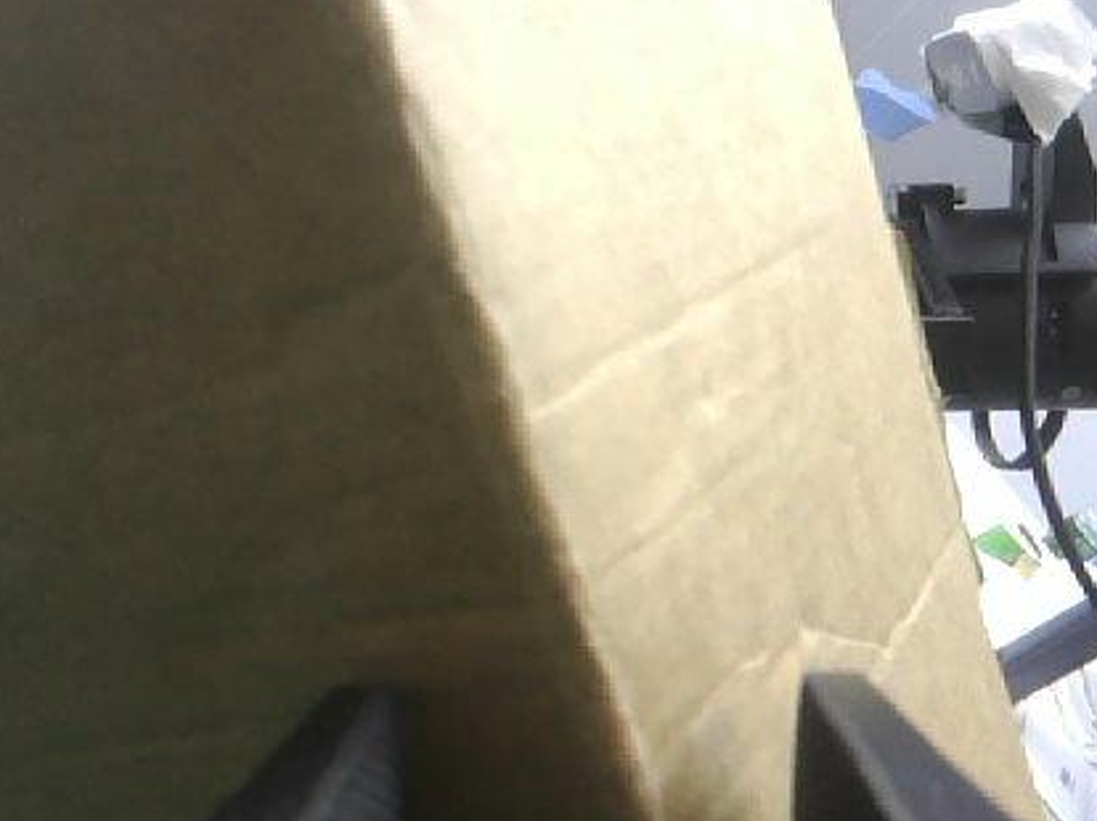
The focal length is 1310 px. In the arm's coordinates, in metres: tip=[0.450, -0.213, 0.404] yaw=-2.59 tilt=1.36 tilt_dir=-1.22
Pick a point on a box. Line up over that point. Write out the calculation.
Box: at (279, 332)
Spot straight below the gripper: (600, 771)
Offset right in the picture ≈ -0.044 m
Offset up in the picture ≈ 0.016 m
Picture right, in the arm's axes = (cos(yaw), sin(yaw)) = (cos(-2.59), sin(-2.59)) = (-0.852, -0.524)
Picture up, in the arm's axes = (-sin(yaw), cos(yaw)) = (0.524, -0.852)
Move = offset right × picture right + offset up × picture up = -0.044 × (-0.852, -0.524) + 0.016 × (0.524, -0.852) = (0.046, 0.009) m
Target = tip + move = (0.450, -0.213) + (0.046, 0.009) = (0.496, -0.204) m
Distance to move = √(0.046² + 0.009²) = 0.047 m
Lined up before the move (within 0.02 m)? 0.047 ≥ 0.02, so no
